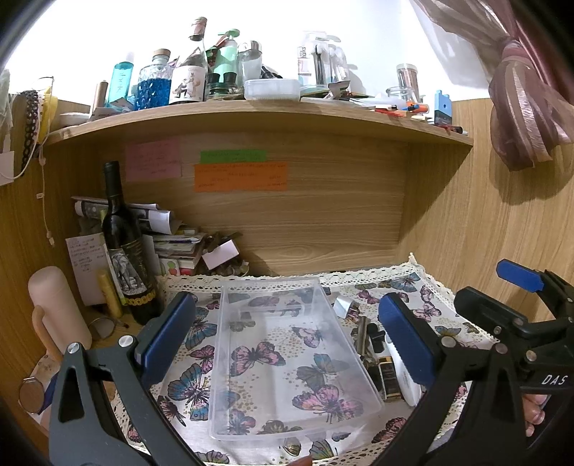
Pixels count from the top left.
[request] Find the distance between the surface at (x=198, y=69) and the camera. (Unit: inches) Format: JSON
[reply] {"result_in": 9}
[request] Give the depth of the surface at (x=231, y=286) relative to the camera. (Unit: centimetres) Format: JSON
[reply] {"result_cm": 36}
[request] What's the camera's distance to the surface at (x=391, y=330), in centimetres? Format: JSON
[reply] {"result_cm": 9}
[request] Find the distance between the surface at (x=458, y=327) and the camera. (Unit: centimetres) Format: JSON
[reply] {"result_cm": 31}
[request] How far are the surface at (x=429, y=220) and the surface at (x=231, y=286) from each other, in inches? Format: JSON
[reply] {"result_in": 18}
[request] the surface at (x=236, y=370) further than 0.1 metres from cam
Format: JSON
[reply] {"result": true}
